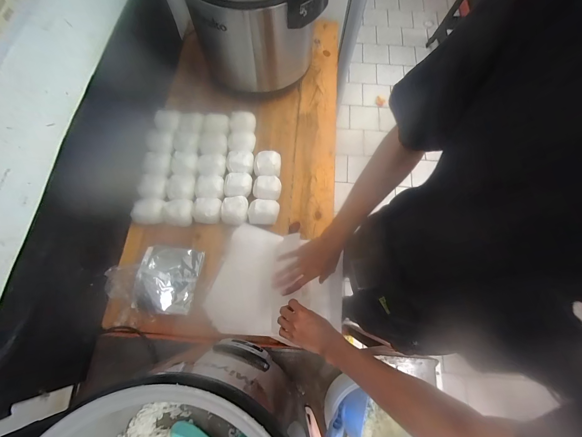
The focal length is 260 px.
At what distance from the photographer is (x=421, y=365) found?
1.901ft

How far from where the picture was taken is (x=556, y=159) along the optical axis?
36.0 cm

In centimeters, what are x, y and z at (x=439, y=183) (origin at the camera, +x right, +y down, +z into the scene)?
(24.7, -5.8, 42.8)

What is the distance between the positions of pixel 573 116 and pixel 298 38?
613 millimetres

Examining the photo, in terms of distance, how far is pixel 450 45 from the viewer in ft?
1.066

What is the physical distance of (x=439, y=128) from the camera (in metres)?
0.396

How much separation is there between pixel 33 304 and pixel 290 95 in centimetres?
87.5

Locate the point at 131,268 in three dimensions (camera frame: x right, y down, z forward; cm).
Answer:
(-40.4, 12.8, 65.3)

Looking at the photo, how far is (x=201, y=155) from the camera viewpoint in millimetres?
781

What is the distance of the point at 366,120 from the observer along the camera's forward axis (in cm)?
162.1

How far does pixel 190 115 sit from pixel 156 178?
0.712 ft

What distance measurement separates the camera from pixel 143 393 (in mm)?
297

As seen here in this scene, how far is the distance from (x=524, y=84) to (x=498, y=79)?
31 millimetres

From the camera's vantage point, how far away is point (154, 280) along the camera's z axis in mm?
659

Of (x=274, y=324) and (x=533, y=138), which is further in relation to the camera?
(x=274, y=324)

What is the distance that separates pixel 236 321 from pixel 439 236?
499 mm

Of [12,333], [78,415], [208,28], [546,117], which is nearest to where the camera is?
[78,415]

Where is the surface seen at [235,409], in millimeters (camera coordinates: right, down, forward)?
(-64, 218, 293)

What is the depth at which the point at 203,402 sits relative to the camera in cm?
29.7

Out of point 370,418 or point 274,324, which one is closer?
point 370,418

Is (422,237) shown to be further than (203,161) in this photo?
No

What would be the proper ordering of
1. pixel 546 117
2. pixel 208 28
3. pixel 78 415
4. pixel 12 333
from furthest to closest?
pixel 208 28, pixel 12 333, pixel 546 117, pixel 78 415

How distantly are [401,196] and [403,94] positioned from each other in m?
0.168
